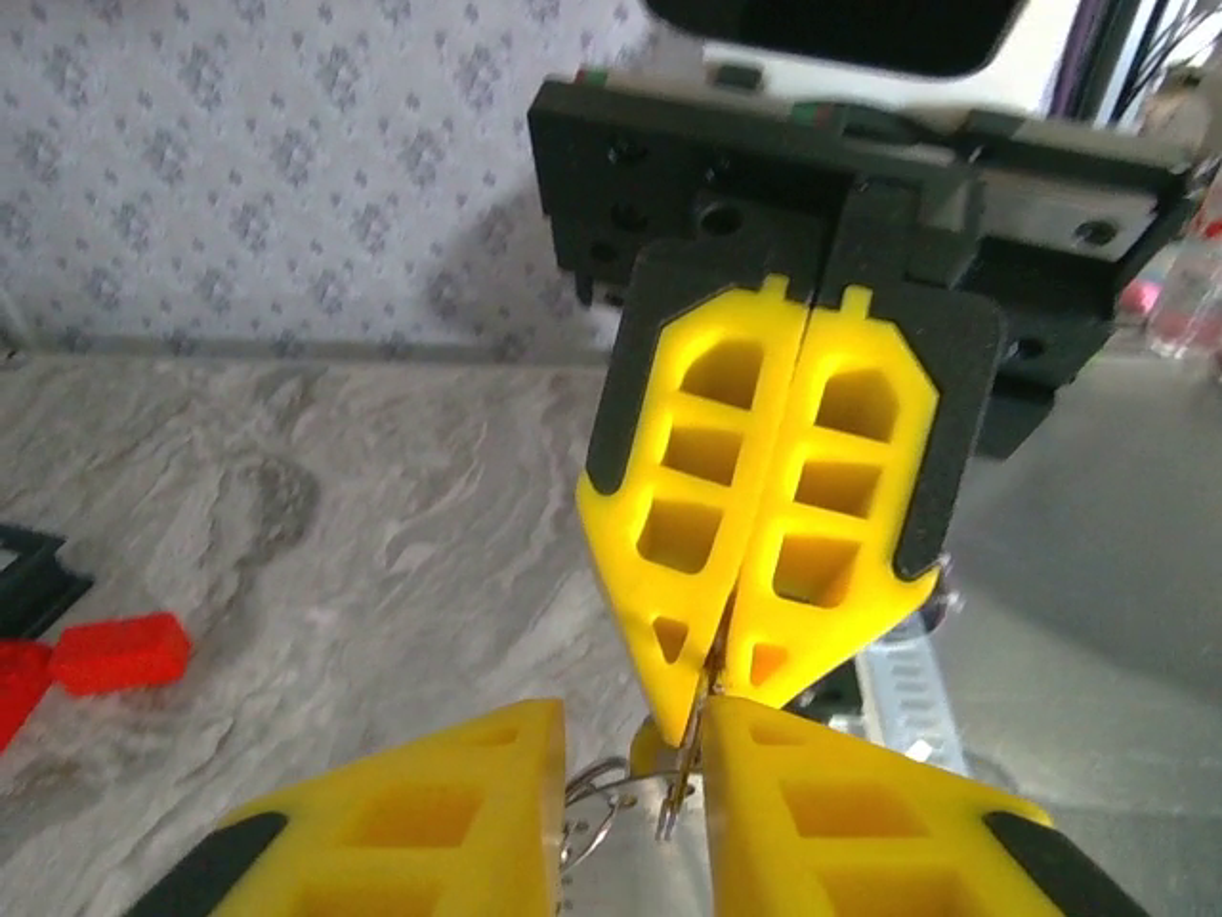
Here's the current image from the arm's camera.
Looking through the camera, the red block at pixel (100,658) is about 411 mm away.
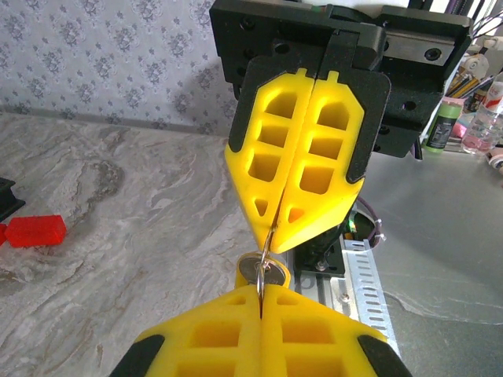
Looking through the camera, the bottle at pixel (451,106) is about 656 mm away.
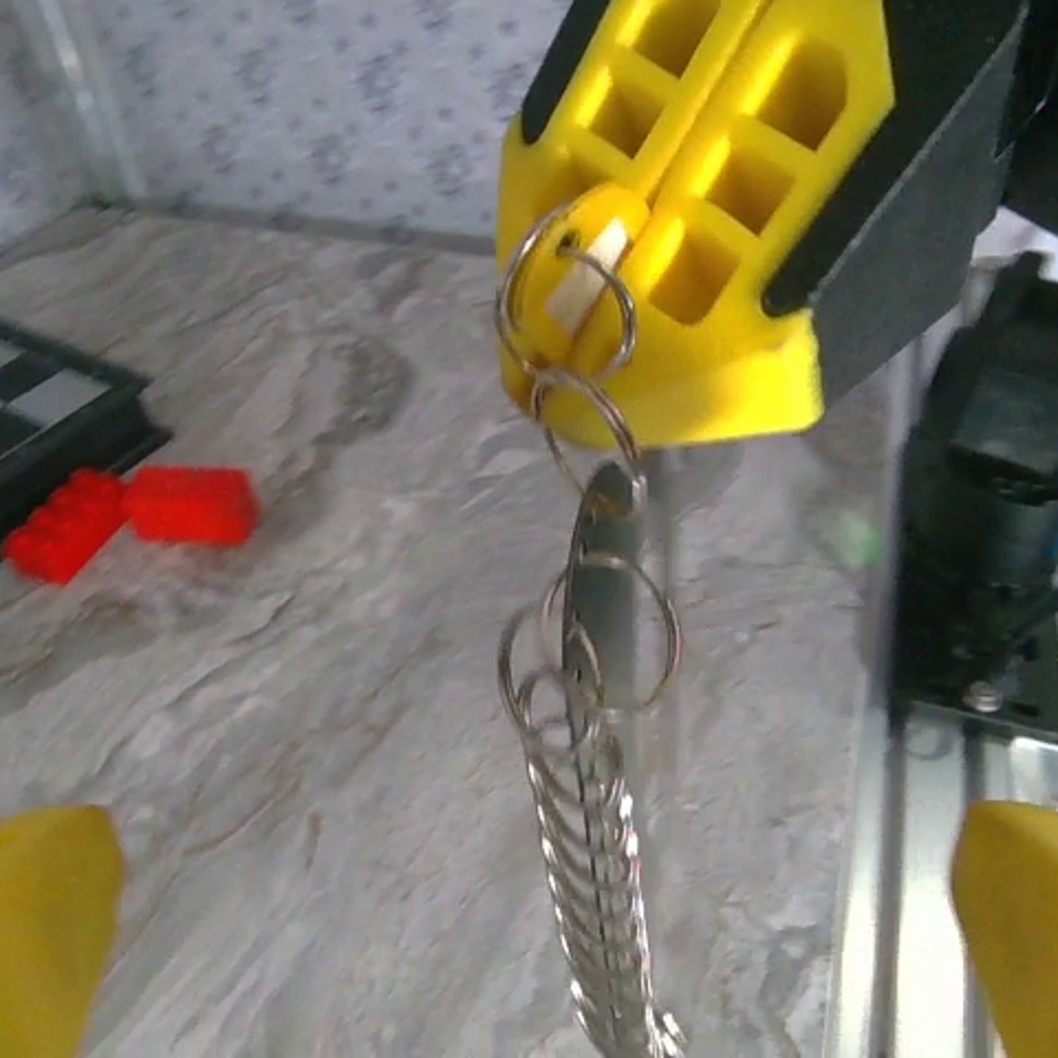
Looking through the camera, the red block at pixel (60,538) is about 438 mm away.
